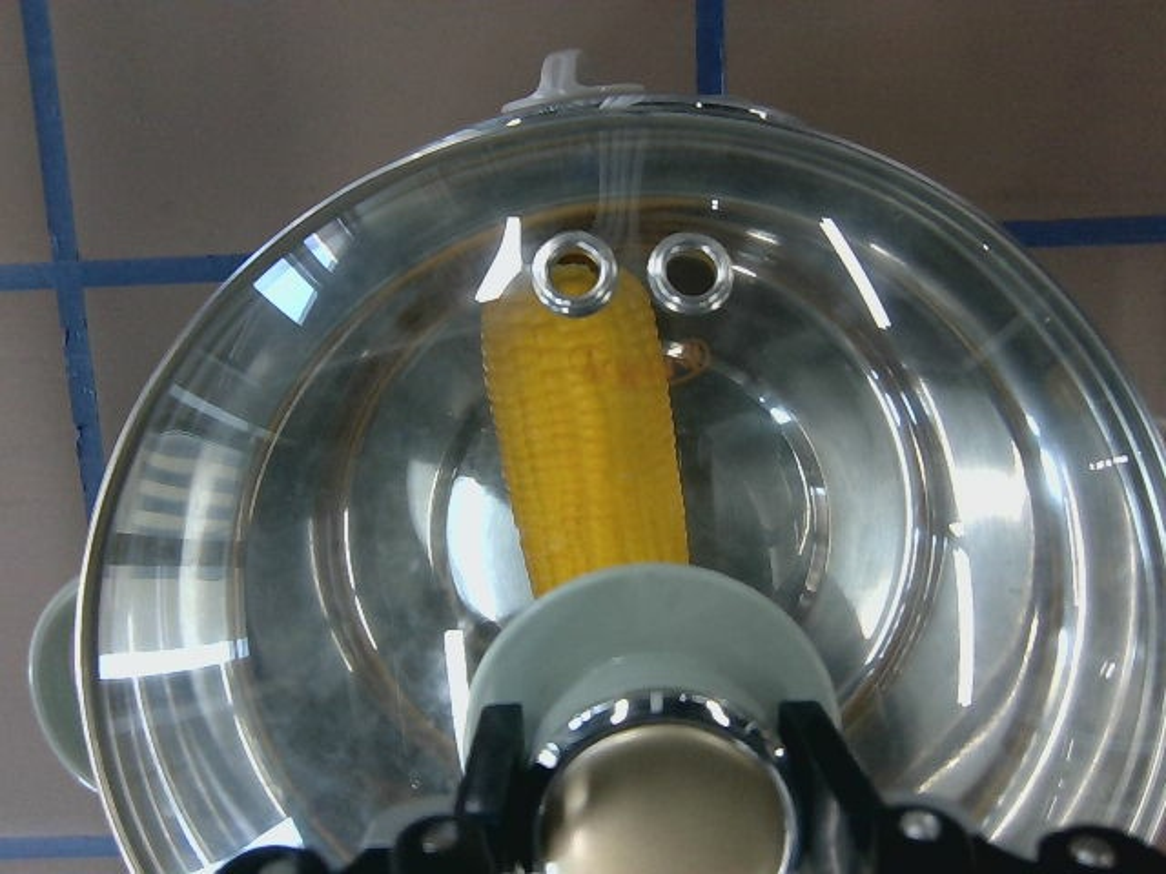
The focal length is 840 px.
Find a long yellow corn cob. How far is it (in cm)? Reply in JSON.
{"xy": [576, 386], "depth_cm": 22.5}
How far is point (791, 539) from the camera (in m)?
0.29
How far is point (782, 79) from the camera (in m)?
0.30
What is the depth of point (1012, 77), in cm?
30.0
